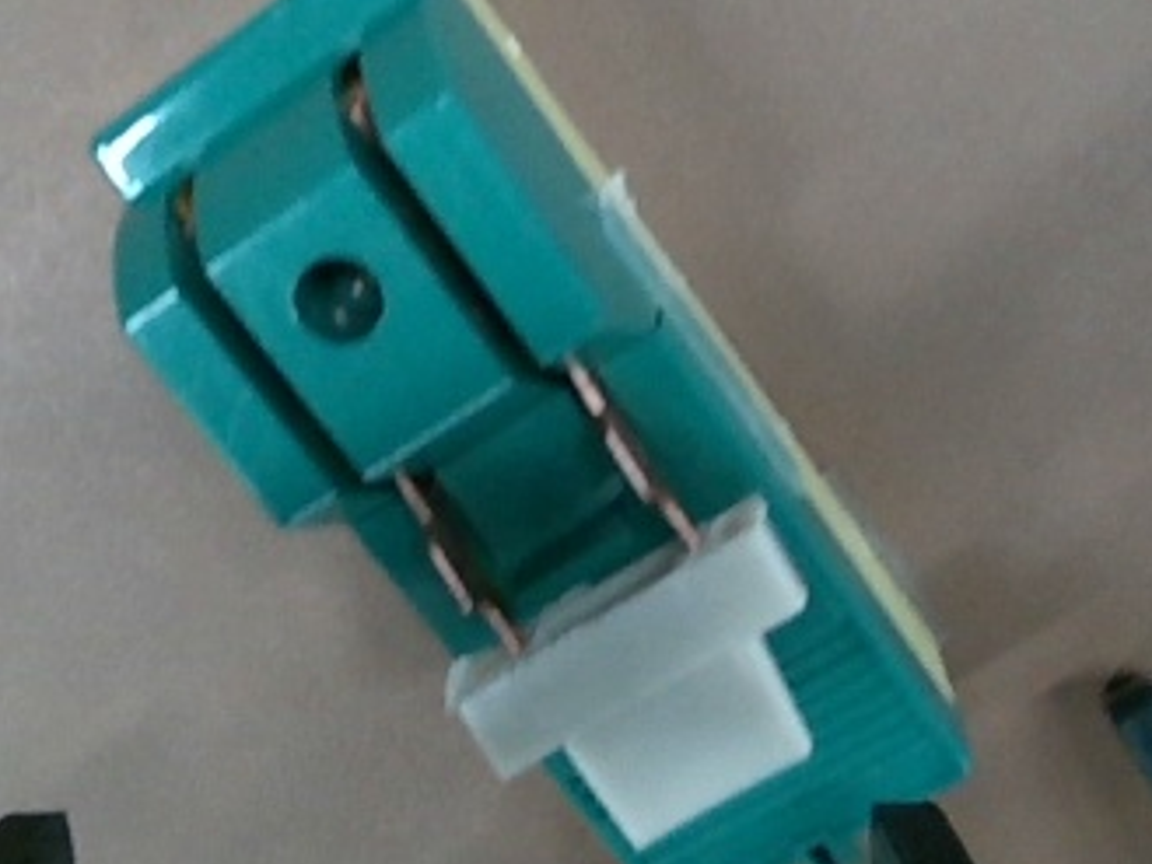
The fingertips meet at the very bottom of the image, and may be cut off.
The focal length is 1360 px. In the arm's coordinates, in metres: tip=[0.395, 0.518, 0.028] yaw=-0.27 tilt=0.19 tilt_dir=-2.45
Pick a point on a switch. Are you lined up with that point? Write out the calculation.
Switch: pixel (488, 369)
Going straight down, the gripper lands at: (509, 702)
Offset right in the picture ≈ 0.006 m
Offset up in the picture ≈ 0.064 m
Picture right, in the arm's axes = (cos(yaw), sin(yaw)) = (cos(-0.27), sin(-0.27)) = (0.964, -0.267)
Picture up, in the arm's axes = (-sin(yaw), cos(yaw)) = (0.267, 0.964)
Move = offset right * picture right + offset up * picture up = 0.006 * (0.964, -0.267) + 0.064 * (0.267, 0.964) = (0.023, 0.060) m
New position = tip + move = (0.395, 0.518) + (0.023, 0.060) = (0.418, 0.578) m
Length of the move = sqrt(0.023^2 + 0.060^2) = 0.064 m
Lined up (within 0.02 m)? 0.064 >= 0.02, so no
